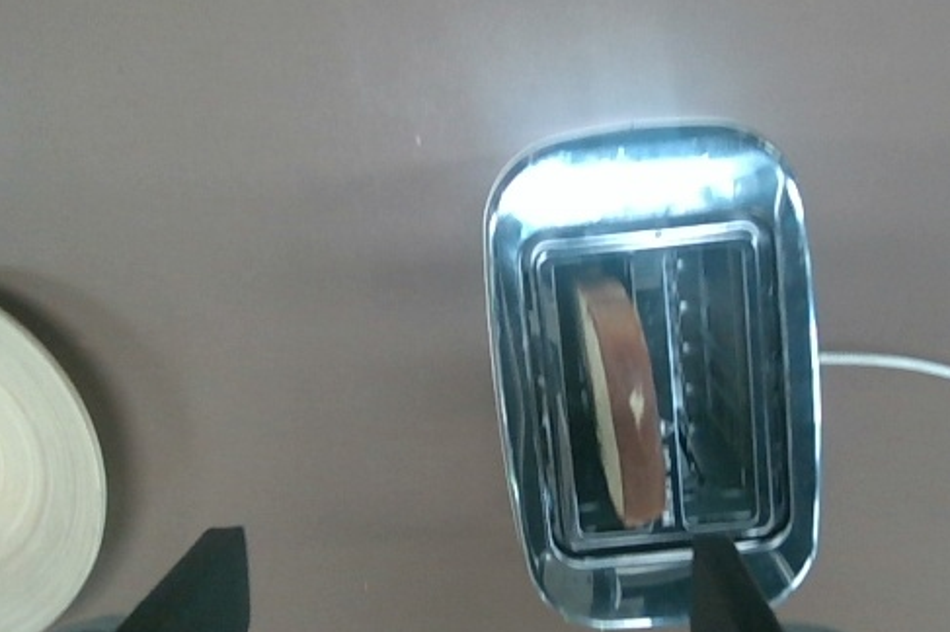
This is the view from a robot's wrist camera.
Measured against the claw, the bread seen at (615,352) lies right.
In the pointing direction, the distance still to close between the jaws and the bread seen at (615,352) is 0.149 meters.
